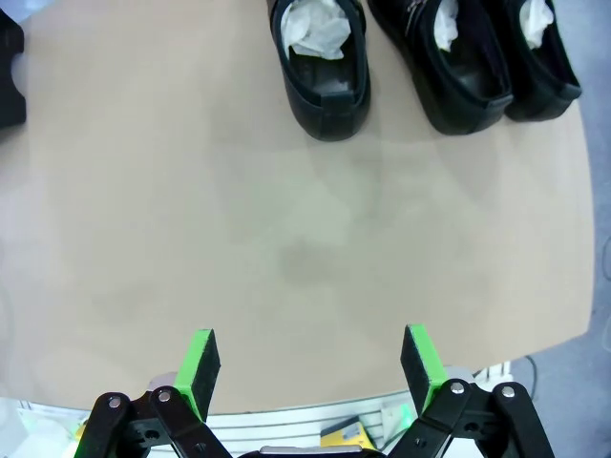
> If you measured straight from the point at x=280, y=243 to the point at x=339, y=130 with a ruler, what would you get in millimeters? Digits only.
131
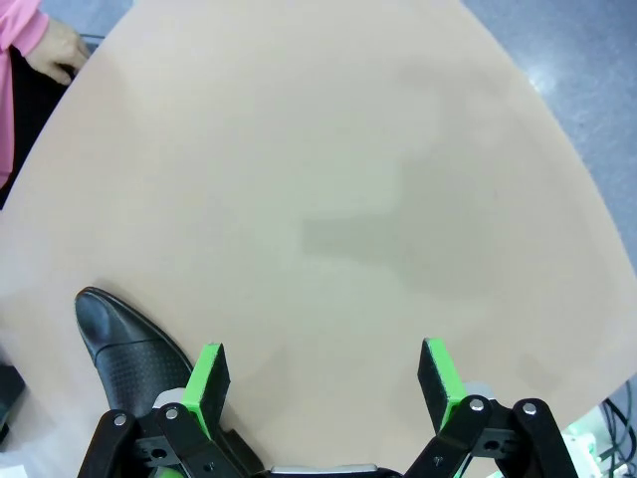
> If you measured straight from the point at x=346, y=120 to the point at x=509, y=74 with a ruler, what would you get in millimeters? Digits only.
133
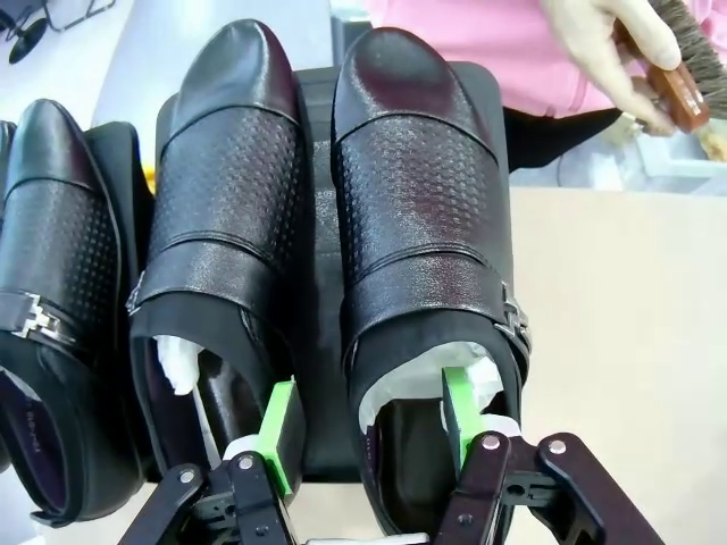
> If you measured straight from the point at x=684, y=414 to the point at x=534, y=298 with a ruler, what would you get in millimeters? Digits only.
194
